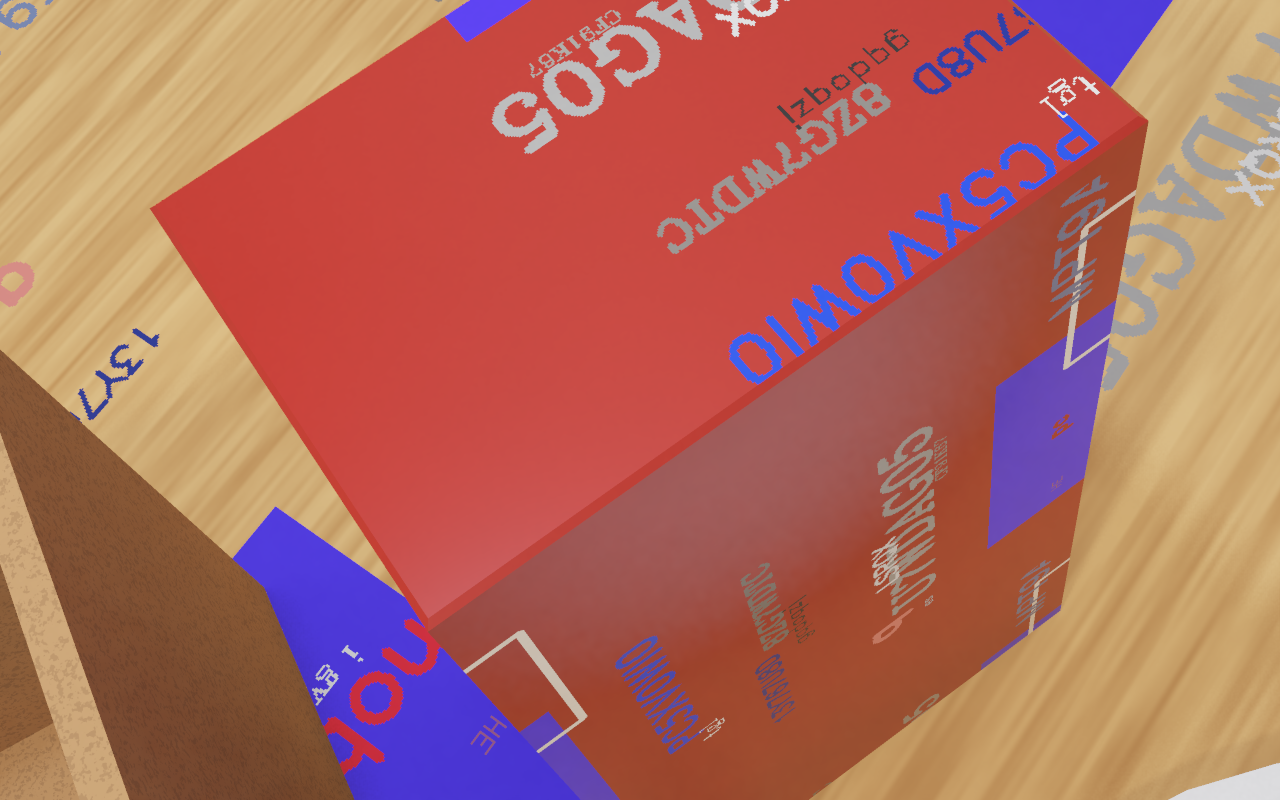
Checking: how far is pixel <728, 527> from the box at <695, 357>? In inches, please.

The actual distance between pixel <728, 527> and the box at <695, 357> is close to 1.0 in.

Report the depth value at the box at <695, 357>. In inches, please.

In camera coordinates, the box at <695, 357> has a depth of 6.6 in.

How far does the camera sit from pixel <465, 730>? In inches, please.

In this image, the depth of pixel <465, 730> is roughly 12.7 in.

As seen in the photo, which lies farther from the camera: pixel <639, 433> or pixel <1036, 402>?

Looking at pixel <639, 433> and pixel <1036, 402>, the one further back is pixel <1036, 402>.

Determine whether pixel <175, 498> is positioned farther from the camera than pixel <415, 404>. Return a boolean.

True

